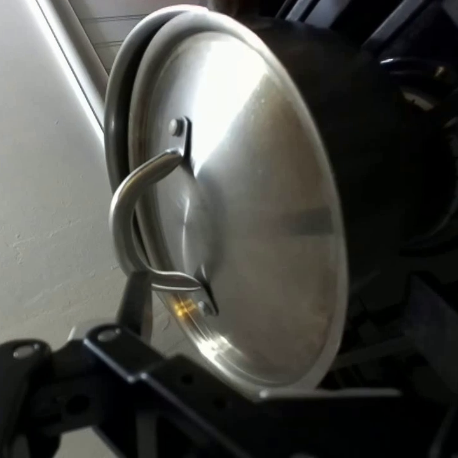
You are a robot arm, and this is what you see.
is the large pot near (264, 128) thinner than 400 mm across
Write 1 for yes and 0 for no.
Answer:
1
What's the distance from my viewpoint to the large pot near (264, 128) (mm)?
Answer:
205 mm
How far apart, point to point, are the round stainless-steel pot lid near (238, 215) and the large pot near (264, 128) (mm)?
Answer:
50 mm
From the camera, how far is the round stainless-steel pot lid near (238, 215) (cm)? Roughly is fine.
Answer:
24 cm
